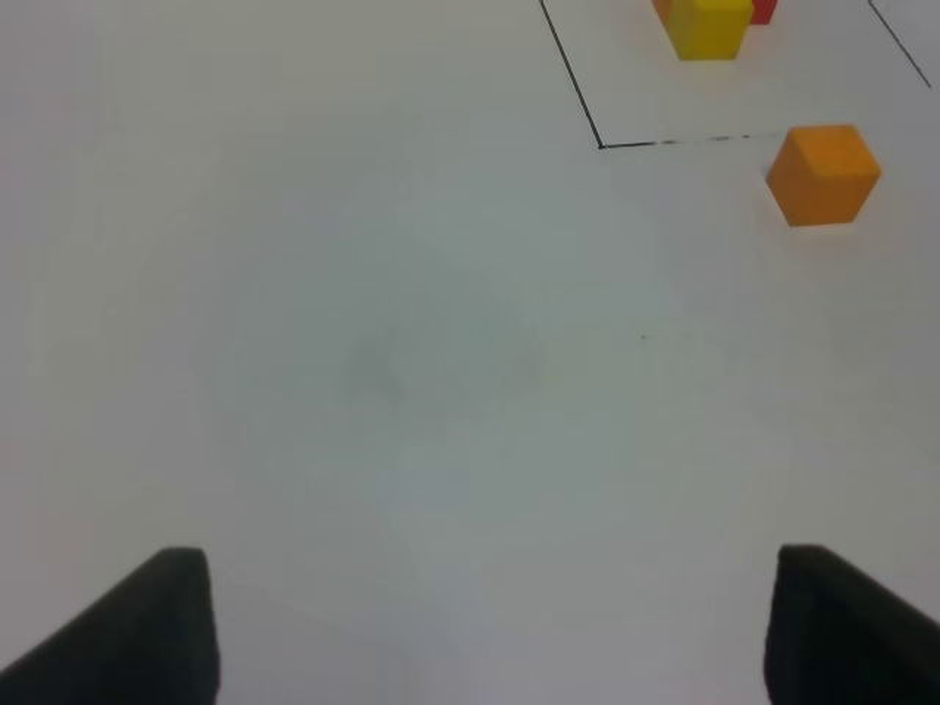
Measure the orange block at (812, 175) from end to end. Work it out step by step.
Physical size ~ 6.1 cm
Edges: (768, 178), (880, 172)
Size in pixels = sqrt((880 - 768)**2 + (178 - 172)**2) = 112 px
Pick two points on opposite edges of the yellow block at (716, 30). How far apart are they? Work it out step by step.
Physical size ~ 5.1 cm
Edges: (669, 30), (745, 30)
Size in pixels = 745 - 669 = 76 px
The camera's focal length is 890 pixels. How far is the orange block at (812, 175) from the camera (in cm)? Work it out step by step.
Depth = focal length * physical size / size in pixels = 890 * 6.1 / 112 = 48.5 cm
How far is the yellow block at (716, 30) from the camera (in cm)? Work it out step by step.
Depth = focal length * physical size / size in pixels = 890 * 5.1 / 76 = 59.7 cm
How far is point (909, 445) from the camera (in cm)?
42.5
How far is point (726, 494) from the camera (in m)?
0.400
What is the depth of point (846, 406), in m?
0.436
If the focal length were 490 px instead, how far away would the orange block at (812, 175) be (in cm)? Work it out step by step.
Depth = focal length * physical size / size in pixels = 490 * 6.1 / 112 = 26.7 cm
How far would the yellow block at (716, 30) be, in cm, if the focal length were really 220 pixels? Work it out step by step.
Depth = focal length * physical size / size in pixels = 220 * 5.1 / 76 = 14.8 cm
